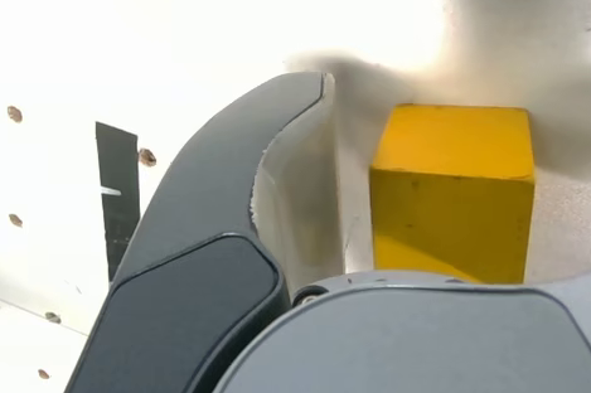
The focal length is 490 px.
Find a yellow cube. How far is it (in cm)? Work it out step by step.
Pixel: (454, 185)
Edge pixels: (370, 191), (534, 196)
Span in pixels = sqrt((534 - 370)^2 + (196 - 191)^2) = 164 px
True span ≈ 3.9 cm
Depth = focal length * true span / span in pixels = 490 * 3.9 / 164 = 11.7 cm
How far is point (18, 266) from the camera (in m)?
0.265
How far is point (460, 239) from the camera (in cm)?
12.5
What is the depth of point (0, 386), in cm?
33.9
